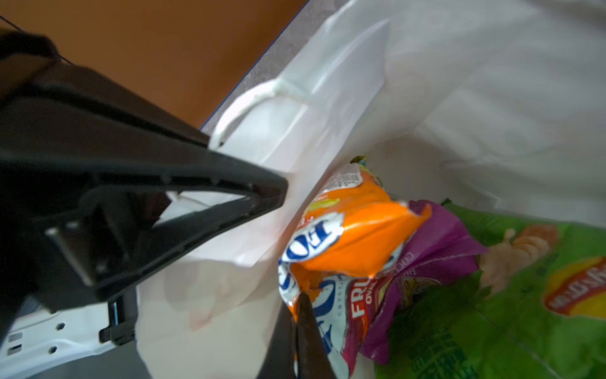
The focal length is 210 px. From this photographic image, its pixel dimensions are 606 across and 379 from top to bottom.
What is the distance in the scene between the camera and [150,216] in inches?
3.64

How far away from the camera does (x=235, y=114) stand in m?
0.067

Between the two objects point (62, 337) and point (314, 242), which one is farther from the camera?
point (62, 337)

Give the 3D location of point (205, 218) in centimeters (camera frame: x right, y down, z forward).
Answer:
(-3.8, 1.4, 8.9)

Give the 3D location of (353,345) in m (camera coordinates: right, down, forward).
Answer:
(0.028, 0.074, 0.104)

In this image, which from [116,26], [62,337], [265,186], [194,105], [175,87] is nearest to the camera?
[265,186]

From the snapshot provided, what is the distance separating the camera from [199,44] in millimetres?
442

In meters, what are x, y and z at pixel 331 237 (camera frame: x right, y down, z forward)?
(0.012, 0.017, 0.070)

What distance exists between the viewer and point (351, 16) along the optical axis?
0.211ft

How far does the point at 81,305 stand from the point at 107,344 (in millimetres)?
228

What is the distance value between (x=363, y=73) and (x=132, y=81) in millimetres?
487

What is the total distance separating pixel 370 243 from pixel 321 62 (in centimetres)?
5.9

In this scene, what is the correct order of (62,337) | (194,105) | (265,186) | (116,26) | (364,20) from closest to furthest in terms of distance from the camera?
(364,20) → (265,186) → (62,337) → (116,26) → (194,105)

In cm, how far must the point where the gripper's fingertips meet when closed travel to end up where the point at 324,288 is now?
1.7

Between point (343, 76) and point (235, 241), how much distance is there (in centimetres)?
8.5

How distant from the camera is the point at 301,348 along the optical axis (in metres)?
0.065

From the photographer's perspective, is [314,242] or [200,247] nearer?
[314,242]

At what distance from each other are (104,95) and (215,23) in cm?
48.5

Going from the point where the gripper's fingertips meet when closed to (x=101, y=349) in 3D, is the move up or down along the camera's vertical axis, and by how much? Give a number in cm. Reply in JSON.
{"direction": "down", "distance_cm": 11.2}

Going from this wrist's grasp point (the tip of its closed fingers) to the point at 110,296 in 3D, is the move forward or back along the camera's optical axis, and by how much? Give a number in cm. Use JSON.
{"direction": "back", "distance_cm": 1.8}

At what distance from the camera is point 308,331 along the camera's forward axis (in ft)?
0.232

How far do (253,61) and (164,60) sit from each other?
0.207 metres

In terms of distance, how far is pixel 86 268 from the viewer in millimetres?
66

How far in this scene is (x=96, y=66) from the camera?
357 millimetres

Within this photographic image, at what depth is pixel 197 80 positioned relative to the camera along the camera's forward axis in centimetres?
48.0

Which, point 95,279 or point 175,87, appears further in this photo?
point 175,87

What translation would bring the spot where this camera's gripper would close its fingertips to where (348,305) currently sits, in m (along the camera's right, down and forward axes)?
(0.028, 0.008, 0.014)
